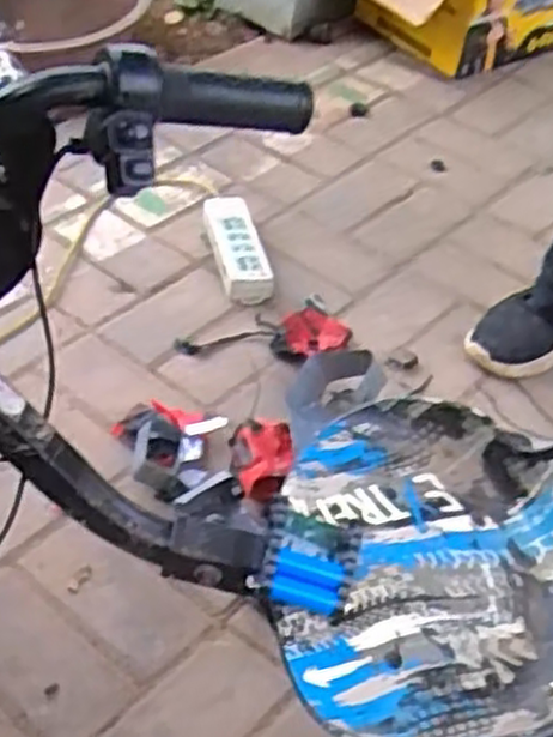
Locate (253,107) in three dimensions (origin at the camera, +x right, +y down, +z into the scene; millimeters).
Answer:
(-16, -157, 583)

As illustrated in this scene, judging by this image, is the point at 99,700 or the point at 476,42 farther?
the point at 476,42

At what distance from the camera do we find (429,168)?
1440mm

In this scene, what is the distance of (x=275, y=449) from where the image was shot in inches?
37.81

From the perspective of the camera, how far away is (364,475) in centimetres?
76.5

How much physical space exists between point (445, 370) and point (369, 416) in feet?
1.162

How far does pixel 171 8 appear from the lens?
1724 millimetres

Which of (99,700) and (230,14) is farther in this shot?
(230,14)

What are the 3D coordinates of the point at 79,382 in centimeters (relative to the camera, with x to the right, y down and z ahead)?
(-23.0, 2.0, 104.9)

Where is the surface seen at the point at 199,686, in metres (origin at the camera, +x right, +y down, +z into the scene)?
(-0.069, 0.285, 0.785)

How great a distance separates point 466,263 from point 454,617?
2.235ft

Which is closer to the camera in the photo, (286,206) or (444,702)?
(444,702)

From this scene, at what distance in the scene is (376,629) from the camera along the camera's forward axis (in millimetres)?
653

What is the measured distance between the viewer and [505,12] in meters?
1.613

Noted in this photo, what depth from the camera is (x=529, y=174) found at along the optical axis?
1470mm

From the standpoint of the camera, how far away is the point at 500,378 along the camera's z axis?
1.107m

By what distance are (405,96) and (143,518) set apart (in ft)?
3.695

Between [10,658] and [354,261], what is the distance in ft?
2.358

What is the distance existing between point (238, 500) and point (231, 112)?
45.6cm

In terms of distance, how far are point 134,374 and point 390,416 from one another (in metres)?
0.386

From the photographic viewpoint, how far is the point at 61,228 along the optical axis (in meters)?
1.242

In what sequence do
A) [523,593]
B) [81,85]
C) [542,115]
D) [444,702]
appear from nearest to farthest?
[81,85], [444,702], [523,593], [542,115]

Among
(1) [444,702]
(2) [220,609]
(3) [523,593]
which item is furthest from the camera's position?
(2) [220,609]
